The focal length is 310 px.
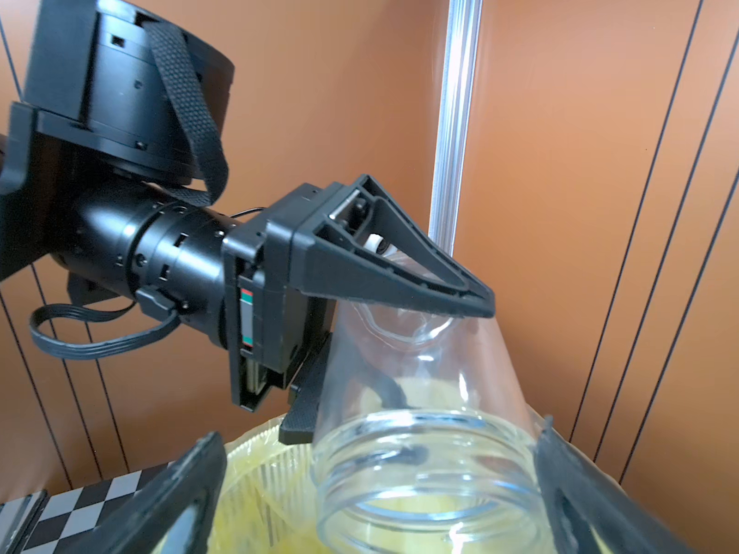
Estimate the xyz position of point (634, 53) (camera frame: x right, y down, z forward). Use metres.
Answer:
(0.322, -0.253, 0.359)

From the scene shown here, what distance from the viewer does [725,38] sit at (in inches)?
11.55

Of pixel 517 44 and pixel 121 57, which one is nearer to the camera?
pixel 121 57

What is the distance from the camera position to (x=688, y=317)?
353 mm

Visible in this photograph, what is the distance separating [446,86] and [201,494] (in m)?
0.68

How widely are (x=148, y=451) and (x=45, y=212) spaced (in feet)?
1.88

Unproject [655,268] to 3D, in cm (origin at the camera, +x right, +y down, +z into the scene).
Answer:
(35.7, -1.0, 37.4)

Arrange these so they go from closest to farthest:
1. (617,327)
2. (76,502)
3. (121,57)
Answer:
(121,57)
(617,327)
(76,502)

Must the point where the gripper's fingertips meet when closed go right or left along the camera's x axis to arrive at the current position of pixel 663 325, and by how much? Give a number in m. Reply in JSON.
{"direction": "right", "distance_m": 0.365}

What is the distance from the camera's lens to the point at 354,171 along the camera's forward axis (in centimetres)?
57.6

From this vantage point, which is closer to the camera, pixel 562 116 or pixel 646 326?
pixel 646 326

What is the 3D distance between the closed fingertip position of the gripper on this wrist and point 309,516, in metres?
0.23

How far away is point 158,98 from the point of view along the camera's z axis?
137 mm

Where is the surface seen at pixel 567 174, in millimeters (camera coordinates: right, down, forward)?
(297, -144, 451)

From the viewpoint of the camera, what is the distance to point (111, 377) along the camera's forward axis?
0.50 metres

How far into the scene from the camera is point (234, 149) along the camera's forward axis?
48.1cm

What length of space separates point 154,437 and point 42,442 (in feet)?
0.46

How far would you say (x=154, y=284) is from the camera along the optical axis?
147mm

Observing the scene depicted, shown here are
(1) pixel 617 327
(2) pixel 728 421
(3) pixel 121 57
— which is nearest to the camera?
(3) pixel 121 57

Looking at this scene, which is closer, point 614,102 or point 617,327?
point 614,102

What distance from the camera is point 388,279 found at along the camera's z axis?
11.3 centimetres

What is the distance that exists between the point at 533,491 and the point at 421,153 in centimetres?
60.2

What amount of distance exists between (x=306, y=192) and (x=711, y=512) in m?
0.56

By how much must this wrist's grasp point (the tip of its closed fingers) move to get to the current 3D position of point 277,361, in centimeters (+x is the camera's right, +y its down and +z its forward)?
(-4.3, -1.5, 3.8)

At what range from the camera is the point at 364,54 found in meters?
0.52

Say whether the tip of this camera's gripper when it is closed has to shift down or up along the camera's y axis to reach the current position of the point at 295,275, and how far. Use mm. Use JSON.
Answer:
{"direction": "up", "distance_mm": 49}

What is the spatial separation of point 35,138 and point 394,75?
1.782 feet
